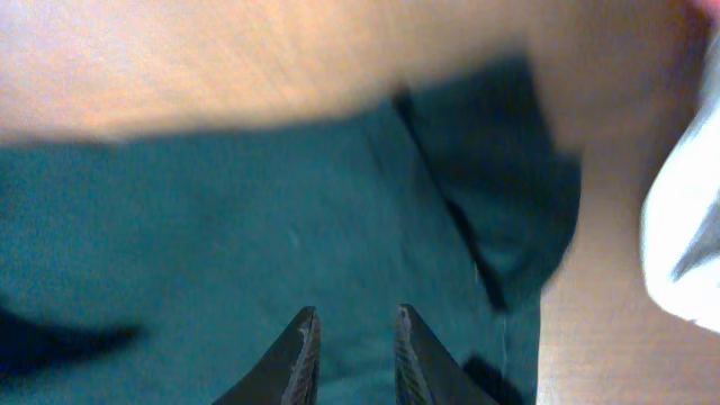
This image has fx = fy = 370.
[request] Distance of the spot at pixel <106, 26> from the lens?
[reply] 23 centimeters
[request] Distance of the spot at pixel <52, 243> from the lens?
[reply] 24 centimeters
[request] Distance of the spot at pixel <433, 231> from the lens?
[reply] 18 centimeters
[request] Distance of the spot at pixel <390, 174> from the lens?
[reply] 19 centimeters
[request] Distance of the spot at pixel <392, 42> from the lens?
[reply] 19 centimeters
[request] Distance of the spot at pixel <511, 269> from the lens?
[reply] 17 centimeters
